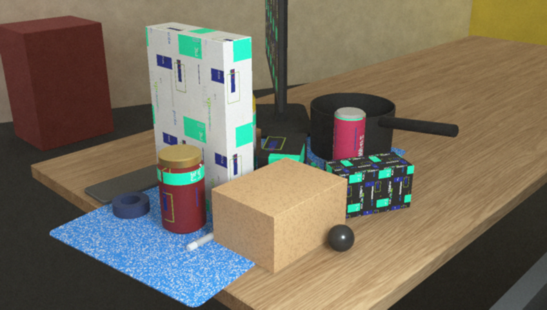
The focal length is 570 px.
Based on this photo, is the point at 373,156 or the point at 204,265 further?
the point at 373,156

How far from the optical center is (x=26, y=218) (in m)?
2.542

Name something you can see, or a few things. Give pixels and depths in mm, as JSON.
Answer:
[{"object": "jar", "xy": [182, 188], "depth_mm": 831}, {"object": "box", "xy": [278, 212], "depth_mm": 750}, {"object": "ball", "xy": [340, 237], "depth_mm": 801}]

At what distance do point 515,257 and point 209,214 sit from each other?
171.6 centimetres

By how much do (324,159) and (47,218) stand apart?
1.814 metres

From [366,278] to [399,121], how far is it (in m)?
0.368

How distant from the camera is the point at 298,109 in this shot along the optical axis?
4.562ft

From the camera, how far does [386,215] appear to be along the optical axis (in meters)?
0.924

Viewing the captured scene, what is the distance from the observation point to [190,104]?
2.896 feet

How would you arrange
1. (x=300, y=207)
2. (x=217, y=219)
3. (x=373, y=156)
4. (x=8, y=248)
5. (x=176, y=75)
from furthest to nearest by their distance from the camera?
(x=8, y=248)
(x=373, y=156)
(x=176, y=75)
(x=217, y=219)
(x=300, y=207)

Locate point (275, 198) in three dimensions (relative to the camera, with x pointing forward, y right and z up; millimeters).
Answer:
(786, 2, -60)

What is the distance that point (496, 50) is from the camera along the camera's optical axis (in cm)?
204.1

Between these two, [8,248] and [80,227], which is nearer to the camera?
[80,227]

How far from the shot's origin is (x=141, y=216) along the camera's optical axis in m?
0.918

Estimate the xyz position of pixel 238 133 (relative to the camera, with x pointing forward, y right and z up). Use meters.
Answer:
(0.861, -0.053, 0.032)

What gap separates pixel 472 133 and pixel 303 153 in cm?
47.5

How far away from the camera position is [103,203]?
953 millimetres

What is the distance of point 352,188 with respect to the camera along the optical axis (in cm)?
89.2
